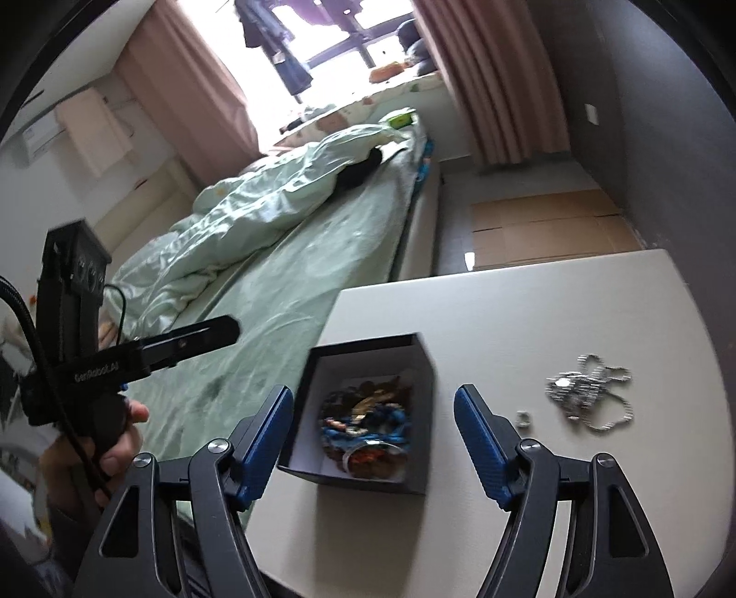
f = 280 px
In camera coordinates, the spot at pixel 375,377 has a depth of 10.2in.
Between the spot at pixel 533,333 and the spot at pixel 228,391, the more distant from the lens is the spot at pixel 228,391.
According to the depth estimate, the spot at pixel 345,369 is 10.1in from the camera.
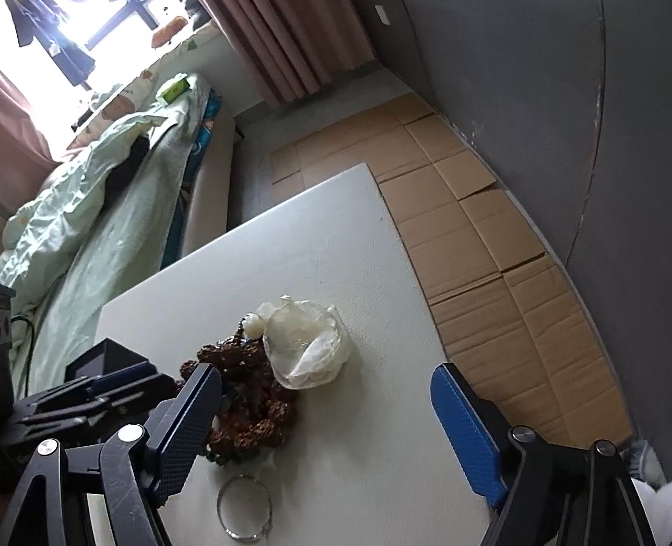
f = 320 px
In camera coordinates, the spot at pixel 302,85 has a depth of 54.3in.
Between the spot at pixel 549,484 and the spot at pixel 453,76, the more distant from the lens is the spot at pixel 453,76.
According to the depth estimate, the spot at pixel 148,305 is 13.6in from the camera.
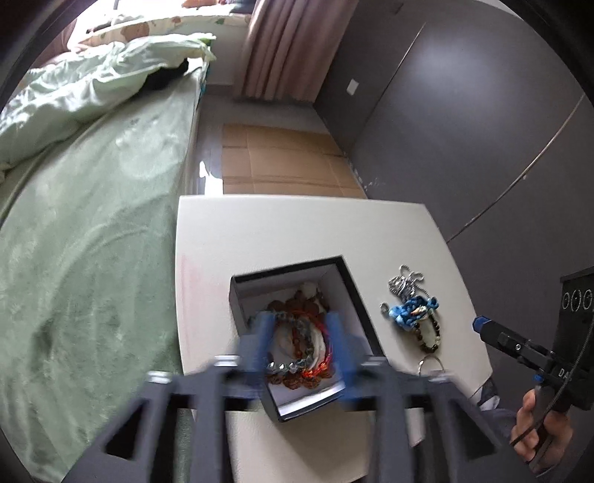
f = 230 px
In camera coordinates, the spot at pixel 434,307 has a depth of 10.5in.
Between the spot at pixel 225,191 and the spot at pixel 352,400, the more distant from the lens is the spot at pixel 225,191.
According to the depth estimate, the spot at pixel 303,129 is 49.2in from the camera.
